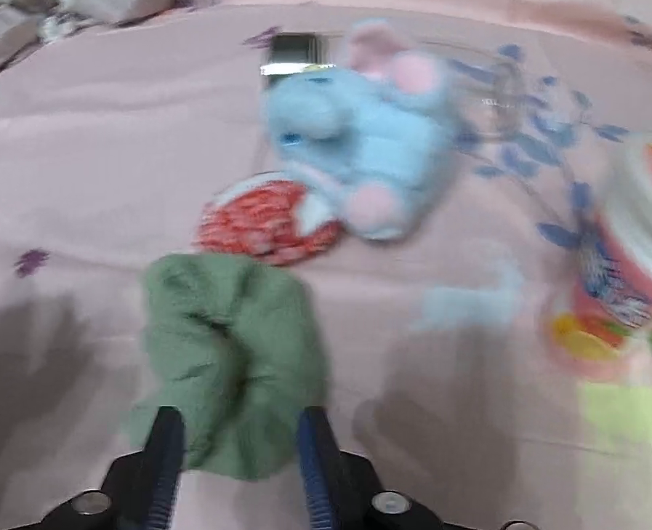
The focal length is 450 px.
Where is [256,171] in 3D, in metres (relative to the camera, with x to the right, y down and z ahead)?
(-0.042, -0.058, 0.271)

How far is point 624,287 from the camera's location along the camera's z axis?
13.8 cm

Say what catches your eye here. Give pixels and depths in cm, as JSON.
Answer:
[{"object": "bed", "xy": [73, 155], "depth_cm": 29.0}, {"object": "plush elephant", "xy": [363, 134], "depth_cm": 20.8}]

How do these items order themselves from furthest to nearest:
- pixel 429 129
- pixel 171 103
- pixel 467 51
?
pixel 467 51
pixel 171 103
pixel 429 129

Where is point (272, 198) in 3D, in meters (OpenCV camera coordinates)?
(-0.025, -0.032, 0.210)

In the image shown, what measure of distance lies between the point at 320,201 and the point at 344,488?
0.149 meters

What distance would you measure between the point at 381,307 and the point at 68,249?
183 mm

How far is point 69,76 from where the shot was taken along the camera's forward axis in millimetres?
366

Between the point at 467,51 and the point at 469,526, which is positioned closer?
the point at 469,526

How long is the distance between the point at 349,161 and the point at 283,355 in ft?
0.323

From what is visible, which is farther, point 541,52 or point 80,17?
point 80,17

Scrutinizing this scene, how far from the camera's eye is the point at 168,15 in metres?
0.439

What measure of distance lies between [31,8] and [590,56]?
63.9 cm

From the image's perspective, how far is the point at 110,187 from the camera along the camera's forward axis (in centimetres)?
26.8

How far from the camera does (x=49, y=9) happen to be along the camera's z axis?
1.367ft

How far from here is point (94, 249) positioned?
0.776ft

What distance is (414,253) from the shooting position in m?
0.232

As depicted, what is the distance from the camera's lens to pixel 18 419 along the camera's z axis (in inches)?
6.79
